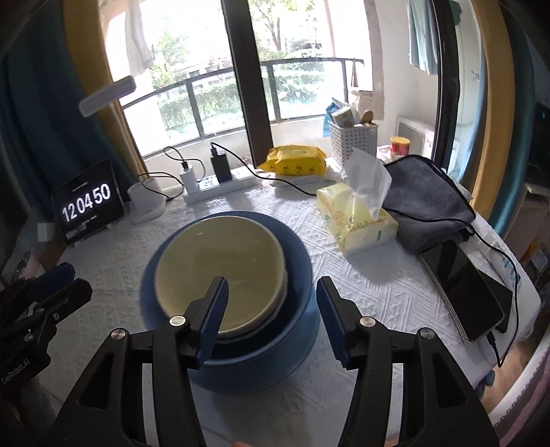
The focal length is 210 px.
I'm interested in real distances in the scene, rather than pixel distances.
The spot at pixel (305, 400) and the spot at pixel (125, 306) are 30.5 cm apart.
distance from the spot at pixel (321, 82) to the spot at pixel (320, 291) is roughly 218.6 cm
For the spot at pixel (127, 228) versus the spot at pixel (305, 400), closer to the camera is the spot at pixel (305, 400).
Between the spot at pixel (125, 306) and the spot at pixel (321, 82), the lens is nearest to the spot at pixel (125, 306).
